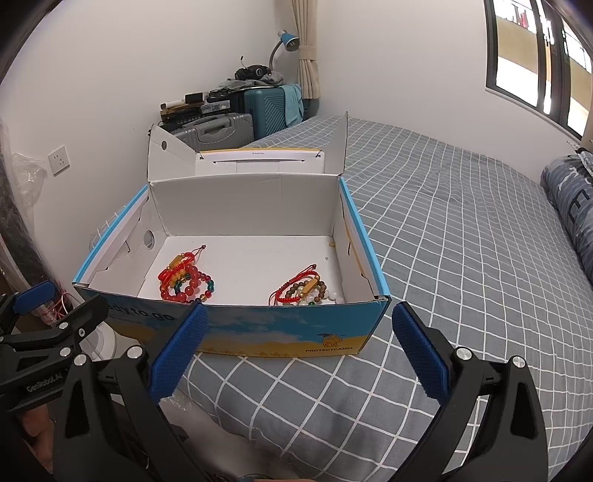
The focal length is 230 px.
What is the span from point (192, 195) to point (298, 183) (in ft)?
0.59

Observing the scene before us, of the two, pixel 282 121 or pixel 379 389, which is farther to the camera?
pixel 282 121

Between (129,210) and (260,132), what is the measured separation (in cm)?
88.1

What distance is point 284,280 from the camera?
0.33 metres

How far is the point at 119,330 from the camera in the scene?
0.21 m

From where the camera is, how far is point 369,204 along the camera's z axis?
1.709ft

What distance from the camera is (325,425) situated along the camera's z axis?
17.1cm

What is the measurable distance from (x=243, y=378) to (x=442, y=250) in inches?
16.15

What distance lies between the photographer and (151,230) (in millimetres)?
342

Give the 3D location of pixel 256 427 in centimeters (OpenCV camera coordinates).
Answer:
(-4.8, 19.4, 17.6)

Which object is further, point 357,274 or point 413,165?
point 413,165

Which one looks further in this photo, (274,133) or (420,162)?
(274,133)

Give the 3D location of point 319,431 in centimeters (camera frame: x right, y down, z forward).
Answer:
(1.6, 18.7, 16.7)

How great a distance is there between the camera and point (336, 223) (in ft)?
1.22

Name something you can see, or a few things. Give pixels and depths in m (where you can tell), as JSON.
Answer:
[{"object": "grey checked sheet", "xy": [463, 241], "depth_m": 0.421}, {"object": "window", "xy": [537, 63]}]

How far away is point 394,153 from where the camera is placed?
2.818 feet

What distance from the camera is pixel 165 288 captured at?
0.29 m

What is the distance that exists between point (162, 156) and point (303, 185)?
0.946 ft
